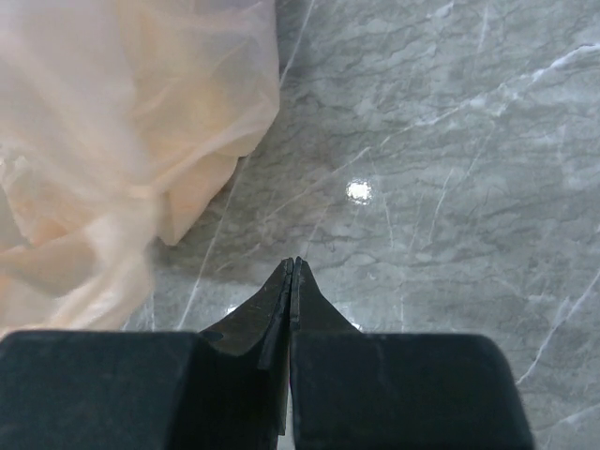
**Question:** how far point (219, 132) from point (352, 200)
In m, please.
**Answer:** I get 0.098 m.

**Question:** what is distance of point (420, 58) to the camera
In m, please.
**Answer:** Its depth is about 0.242 m.

**Question:** how far away is point (219, 132) from the camera in this shot
In m, please.
**Answer:** That's 0.234 m.

**Question:** Point (367, 210) is how far from point (420, 58)? In m, please.
**Answer:** The distance is about 0.106 m.

**Question:** Is point (367, 210) at less than 0.5 m from the camera?
**Answer:** Yes

**Question:** Please tell me the depth of point (408, 139) as seen from the camera. In m, please.
**Answer:** Roughly 0.242 m.

**Question:** How far off is point (552, 319) from point (199, 179)? In m, please.
**Answer:** Estimated: 0.239 m.

